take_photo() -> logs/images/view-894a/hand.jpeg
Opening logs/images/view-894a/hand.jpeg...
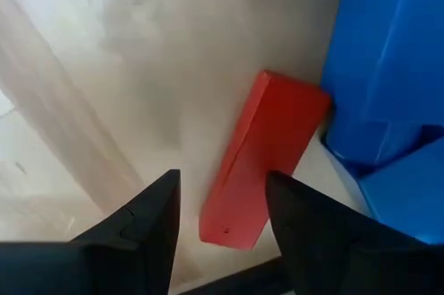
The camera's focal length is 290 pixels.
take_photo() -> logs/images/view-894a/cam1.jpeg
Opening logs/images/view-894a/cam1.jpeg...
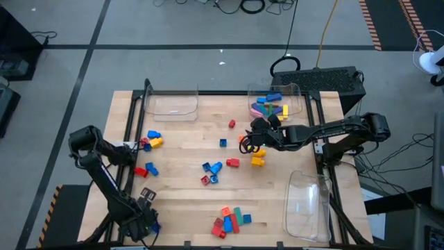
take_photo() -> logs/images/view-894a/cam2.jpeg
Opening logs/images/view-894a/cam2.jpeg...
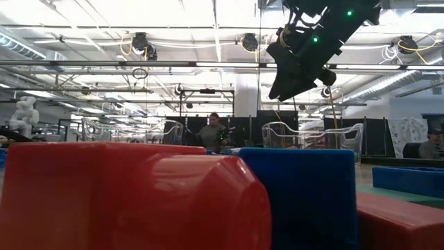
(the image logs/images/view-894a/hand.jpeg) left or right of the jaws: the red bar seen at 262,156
right

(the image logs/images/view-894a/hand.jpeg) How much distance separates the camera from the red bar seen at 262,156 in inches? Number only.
4.4

